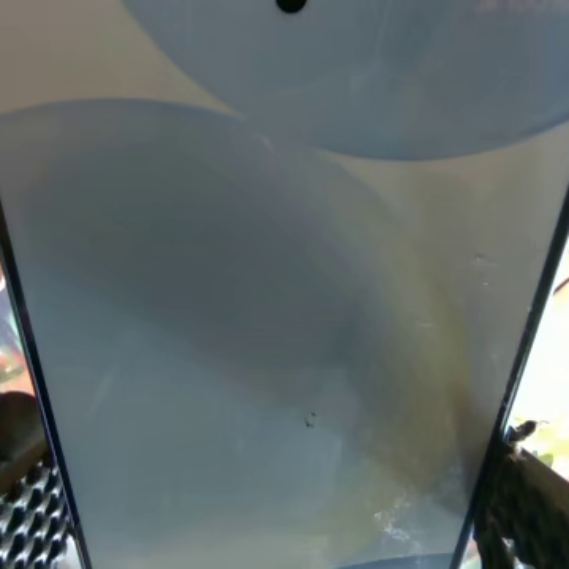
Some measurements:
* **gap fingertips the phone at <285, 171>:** 57 mm
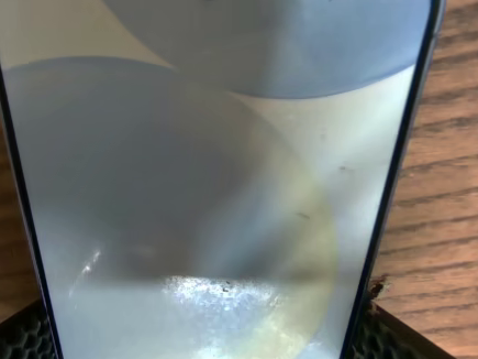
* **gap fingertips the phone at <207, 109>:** 58 mm
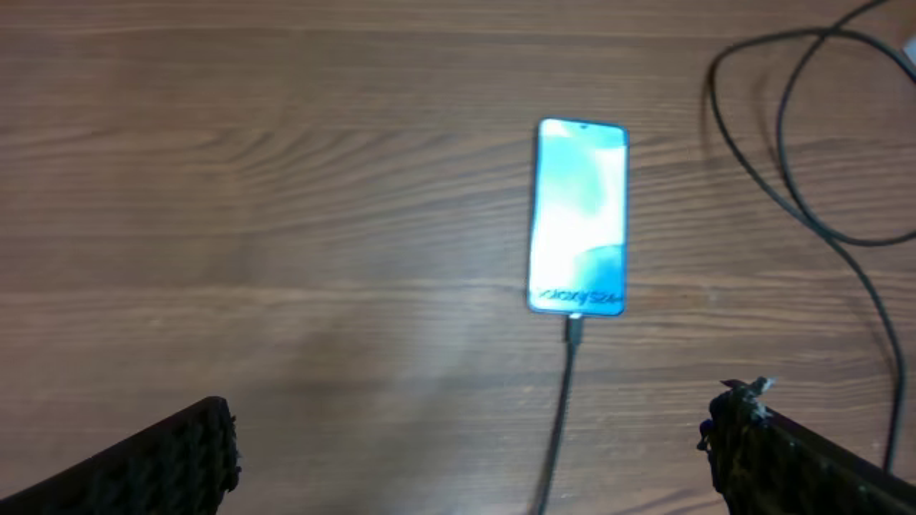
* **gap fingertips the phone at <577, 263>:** 282 mm
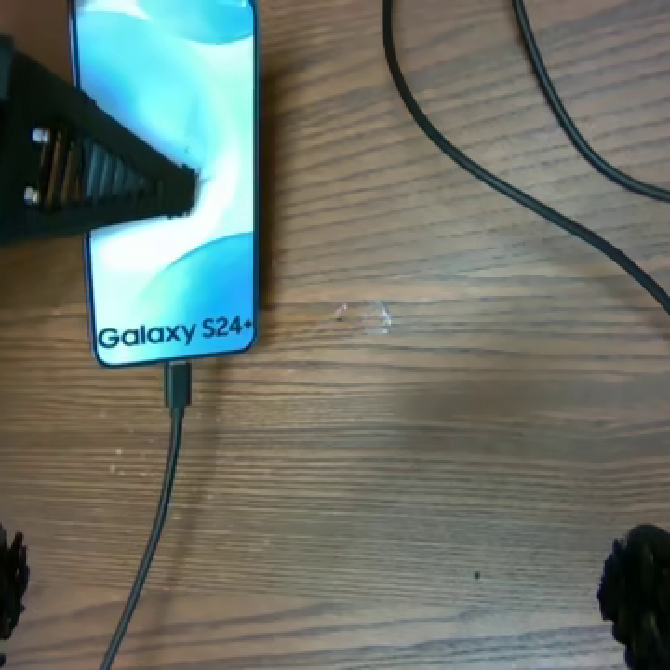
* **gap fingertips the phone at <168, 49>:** 230 mm
